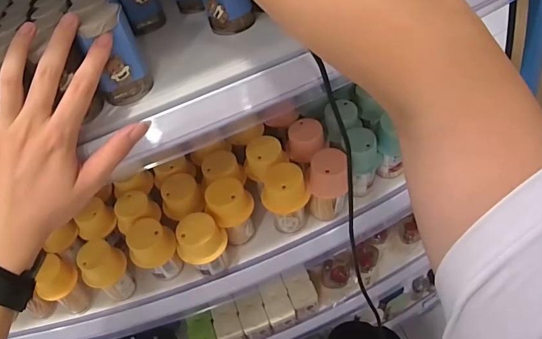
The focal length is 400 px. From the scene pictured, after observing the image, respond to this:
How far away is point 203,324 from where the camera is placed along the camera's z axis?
0.69m

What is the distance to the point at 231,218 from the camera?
494 mm

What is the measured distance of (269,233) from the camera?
1.822ft

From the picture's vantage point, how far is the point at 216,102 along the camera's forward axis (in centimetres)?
33.0

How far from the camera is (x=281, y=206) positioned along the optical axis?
19.44 inches

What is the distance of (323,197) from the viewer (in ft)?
1.67

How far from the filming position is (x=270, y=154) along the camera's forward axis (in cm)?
53.0

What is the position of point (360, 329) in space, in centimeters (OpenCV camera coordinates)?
(25.9, 42.6, 100.0)

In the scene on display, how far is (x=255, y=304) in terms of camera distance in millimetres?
704

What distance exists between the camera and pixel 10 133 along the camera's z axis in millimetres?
252
